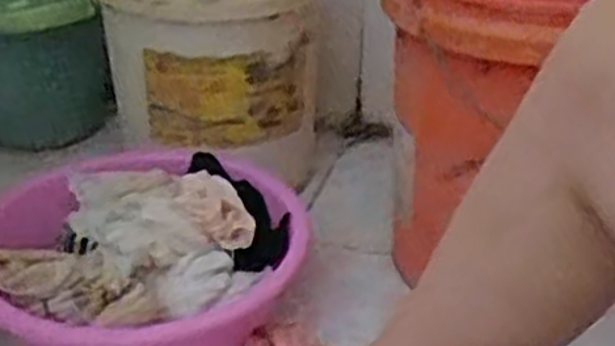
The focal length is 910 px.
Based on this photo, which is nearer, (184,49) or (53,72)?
(184,49)

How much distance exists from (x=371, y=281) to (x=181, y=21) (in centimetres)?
35.4

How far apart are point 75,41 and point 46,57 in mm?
44

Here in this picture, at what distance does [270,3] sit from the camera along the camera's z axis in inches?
41.07

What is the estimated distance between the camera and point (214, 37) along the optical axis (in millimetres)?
1029

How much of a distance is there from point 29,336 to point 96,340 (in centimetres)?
5.7

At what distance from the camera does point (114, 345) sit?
0.84m

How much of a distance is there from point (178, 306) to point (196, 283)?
3.0 cm

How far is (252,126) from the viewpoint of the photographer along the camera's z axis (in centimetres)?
109.7

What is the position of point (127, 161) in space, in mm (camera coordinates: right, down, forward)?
(-204, -13, 1063)

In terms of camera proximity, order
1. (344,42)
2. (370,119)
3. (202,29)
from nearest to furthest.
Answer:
(202,29), (344,42), (370,119)

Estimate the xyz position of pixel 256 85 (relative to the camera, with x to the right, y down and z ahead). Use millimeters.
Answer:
(-60, -103, 1079)

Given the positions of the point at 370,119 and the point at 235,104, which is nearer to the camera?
the point at 235,104

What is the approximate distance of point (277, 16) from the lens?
41.61 inches

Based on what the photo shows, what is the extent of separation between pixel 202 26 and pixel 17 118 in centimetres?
41.5

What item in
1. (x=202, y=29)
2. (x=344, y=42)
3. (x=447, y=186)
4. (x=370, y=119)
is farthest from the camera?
(x=370, y=119)

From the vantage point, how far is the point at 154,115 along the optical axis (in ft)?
3.55

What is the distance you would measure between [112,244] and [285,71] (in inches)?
12.88

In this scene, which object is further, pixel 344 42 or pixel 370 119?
pixel 370 119

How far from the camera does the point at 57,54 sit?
1.21 meters

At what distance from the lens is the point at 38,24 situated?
1.15 m

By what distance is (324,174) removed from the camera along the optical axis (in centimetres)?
124.6

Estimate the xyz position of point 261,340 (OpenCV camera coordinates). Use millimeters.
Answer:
(-44, 161, 898)
